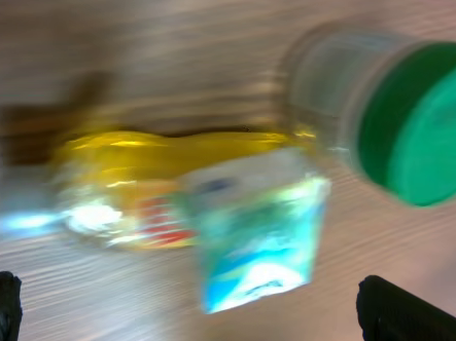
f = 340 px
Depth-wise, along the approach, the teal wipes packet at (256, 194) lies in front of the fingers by 46 mm.
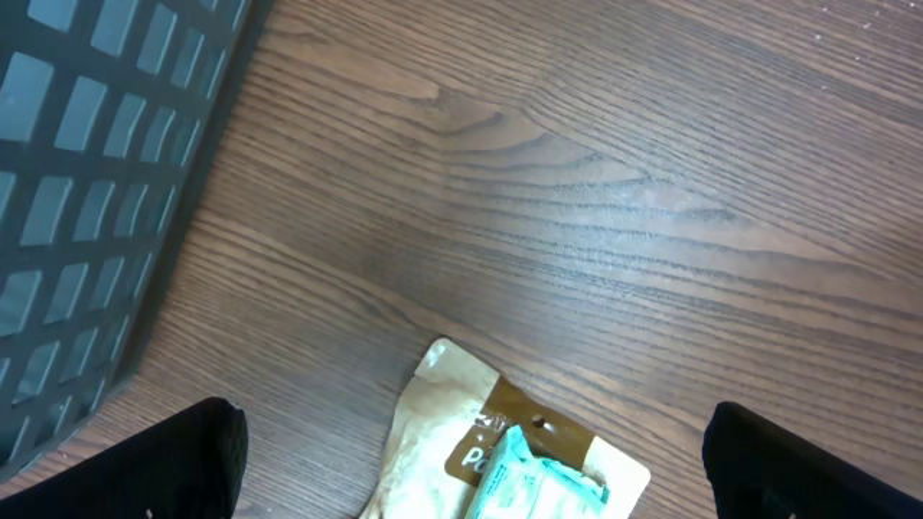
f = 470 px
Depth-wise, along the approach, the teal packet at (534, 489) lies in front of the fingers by 99 mm.
